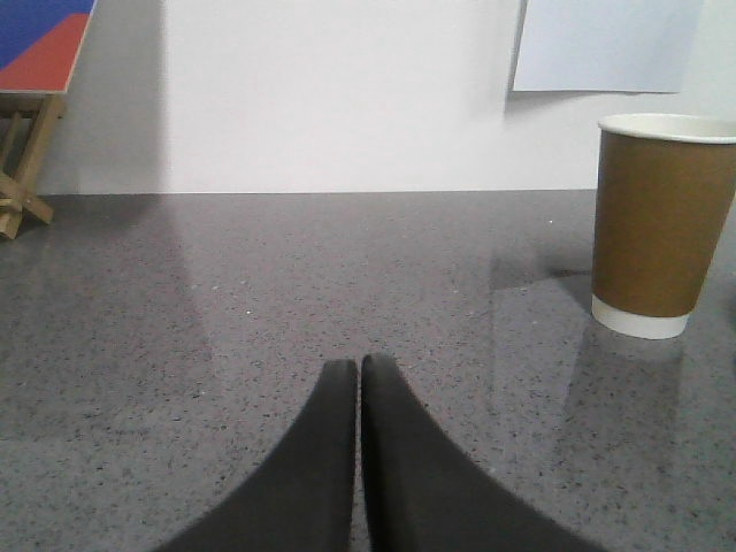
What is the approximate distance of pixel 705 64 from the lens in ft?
2.089

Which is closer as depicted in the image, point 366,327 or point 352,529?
point 352,529

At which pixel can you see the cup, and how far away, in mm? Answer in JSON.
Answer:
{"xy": [661, 224], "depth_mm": 331}

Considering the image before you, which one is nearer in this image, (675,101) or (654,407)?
(654,407)

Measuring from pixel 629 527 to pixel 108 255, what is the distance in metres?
0.408

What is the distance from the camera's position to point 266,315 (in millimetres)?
368

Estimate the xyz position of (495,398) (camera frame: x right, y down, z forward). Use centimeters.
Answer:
(7.1, 7.4, 29.1)

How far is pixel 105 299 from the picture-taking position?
1.283 feet

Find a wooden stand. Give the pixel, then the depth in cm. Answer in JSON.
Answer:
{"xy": [23, 161], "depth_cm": 52.8}

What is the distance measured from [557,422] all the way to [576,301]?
0.142 m

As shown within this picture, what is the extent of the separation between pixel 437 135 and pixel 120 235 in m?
0.362

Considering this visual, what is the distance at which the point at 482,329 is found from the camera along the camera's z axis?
0.357 metres

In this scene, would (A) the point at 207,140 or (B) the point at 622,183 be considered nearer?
(B) the point at 622,183

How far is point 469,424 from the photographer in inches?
10.68

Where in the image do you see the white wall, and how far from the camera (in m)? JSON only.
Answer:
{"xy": [335, 93], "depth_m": 0.639}

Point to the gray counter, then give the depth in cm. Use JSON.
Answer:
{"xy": [289, 289], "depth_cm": 40.6}

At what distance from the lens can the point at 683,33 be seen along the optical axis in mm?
621

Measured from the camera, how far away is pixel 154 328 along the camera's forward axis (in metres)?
0.352

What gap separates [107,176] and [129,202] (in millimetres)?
81

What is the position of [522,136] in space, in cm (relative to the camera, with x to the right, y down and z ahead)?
(19.4, -13.7, 66.3)

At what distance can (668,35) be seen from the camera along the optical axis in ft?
2.034
